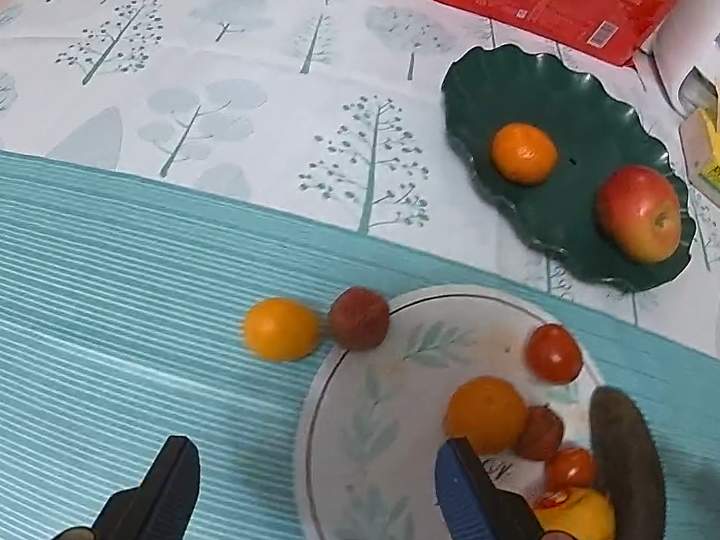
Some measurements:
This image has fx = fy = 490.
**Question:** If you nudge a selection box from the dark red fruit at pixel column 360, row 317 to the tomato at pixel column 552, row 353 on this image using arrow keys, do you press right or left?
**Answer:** right

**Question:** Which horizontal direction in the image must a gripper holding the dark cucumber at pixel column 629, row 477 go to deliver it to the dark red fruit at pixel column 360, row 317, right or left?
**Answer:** left

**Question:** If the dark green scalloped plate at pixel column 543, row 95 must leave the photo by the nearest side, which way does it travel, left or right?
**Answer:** right

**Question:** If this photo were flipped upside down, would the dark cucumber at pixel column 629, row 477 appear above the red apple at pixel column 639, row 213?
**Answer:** yes

